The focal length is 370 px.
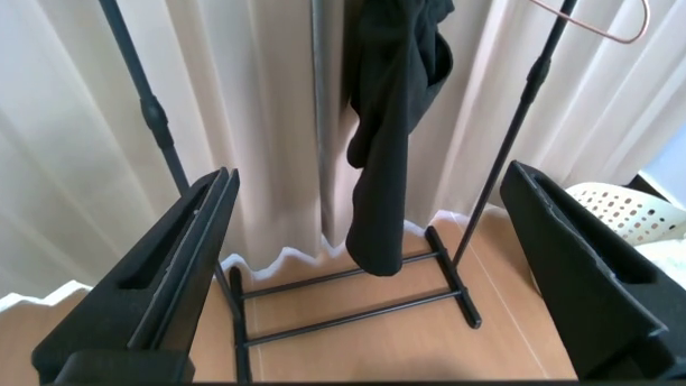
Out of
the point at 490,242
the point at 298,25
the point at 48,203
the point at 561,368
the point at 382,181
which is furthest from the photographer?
the point at 490,242

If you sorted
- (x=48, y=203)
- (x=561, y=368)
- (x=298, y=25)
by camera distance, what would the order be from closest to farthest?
(x=298, y=25) < (x=48, y=203) < (x=561, y=368)

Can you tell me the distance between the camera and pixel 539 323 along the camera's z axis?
1.237 m

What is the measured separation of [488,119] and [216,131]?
81.6 centimetres

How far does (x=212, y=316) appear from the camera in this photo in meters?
1.233

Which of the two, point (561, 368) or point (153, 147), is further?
point (561, 368)

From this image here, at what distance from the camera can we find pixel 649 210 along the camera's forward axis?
3.964 feet

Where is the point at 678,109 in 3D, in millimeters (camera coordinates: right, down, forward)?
(1220, -304, 1336)

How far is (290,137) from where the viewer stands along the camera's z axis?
980 millimetres

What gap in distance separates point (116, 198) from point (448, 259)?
1094 mm

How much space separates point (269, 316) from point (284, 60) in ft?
2.746

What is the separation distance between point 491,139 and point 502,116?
96mm

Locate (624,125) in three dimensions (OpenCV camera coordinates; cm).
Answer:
(102.5, -24.7, 133.4)

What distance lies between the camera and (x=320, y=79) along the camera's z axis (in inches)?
34.37

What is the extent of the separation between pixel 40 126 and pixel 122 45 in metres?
0.444

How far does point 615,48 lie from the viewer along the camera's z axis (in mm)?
1031

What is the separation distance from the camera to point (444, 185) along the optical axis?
4.262 ft

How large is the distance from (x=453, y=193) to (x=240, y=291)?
2.875 ft

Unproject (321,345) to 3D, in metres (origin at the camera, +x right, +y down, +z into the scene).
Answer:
(-0.072, 0.488, 1.179)

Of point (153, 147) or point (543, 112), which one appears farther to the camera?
point (543, 112)

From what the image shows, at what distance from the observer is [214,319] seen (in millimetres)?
1230

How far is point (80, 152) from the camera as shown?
2.763 ft

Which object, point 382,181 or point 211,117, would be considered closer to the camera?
point 382,181
